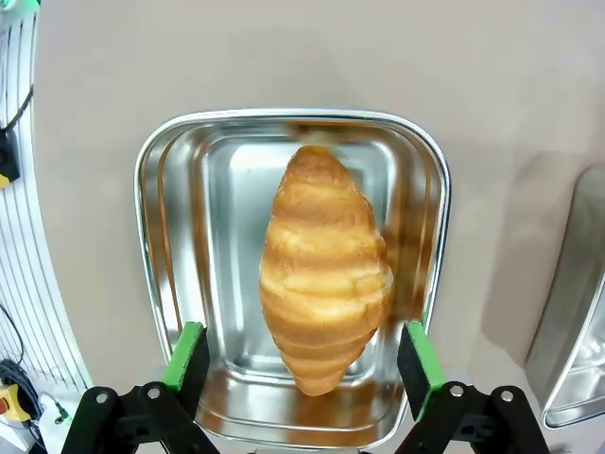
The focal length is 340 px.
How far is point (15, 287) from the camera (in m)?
0.413
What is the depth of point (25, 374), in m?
0.479
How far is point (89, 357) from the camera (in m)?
0.249
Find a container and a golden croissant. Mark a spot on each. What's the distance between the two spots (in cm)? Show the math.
Container: at (211, 167), depth ≈ 17.6 cm
Golden croissant: at (326, 278), depth ≈ 14.9 cm
Gap in the image plane ≈ 8.1 cm
Depth gap = 17.6 − 14.9 = 2.7 cm
Total distance = √(gap in the image plane² + depth gap²) = √(8.1² + 2.7²) = 8.5 cm
